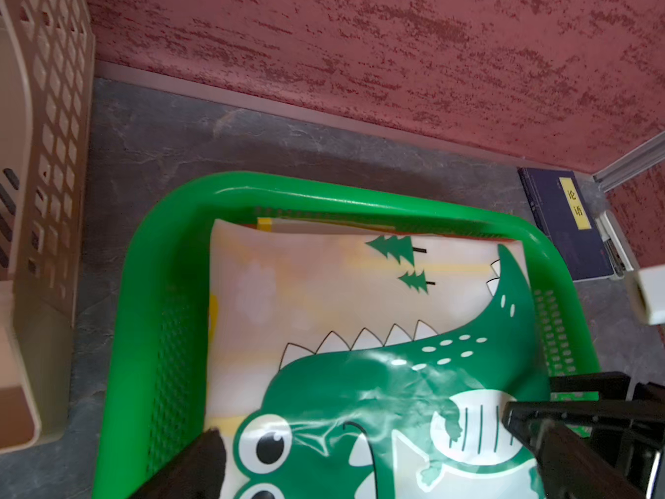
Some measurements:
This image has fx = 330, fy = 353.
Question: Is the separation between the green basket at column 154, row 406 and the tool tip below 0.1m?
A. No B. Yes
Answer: A

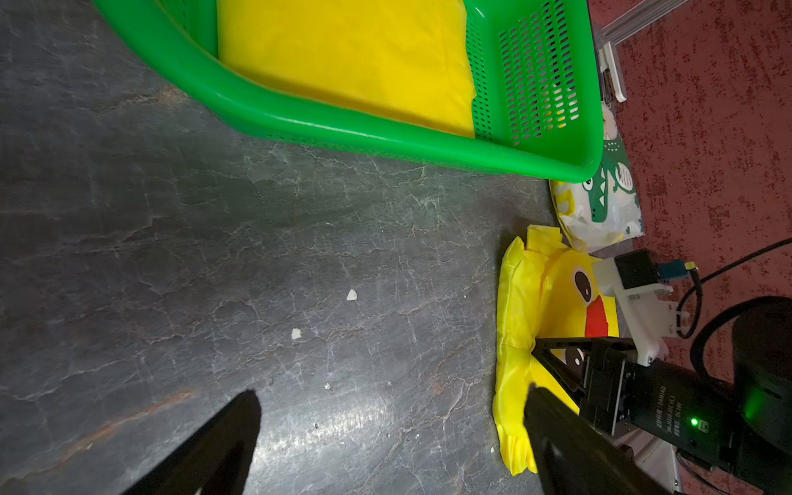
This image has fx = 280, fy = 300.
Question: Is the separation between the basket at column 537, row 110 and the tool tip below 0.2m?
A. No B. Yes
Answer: A

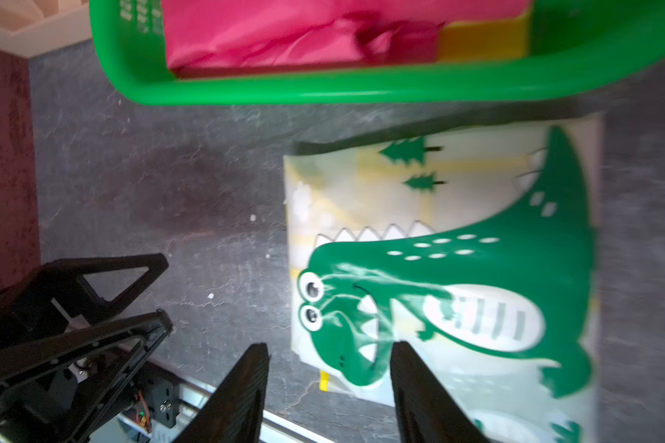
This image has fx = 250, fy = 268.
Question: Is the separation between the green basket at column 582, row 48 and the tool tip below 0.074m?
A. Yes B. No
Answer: B

